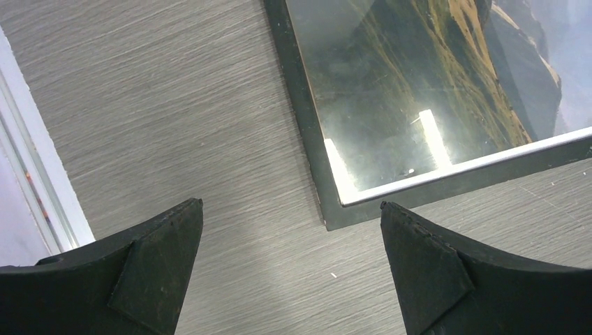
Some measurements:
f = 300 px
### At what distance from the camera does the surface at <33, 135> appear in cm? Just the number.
30.8

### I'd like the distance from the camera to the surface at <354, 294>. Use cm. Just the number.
32.1

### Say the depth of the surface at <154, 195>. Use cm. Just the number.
31.2

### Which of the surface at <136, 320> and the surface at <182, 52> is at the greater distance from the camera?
surface at <182, 52>

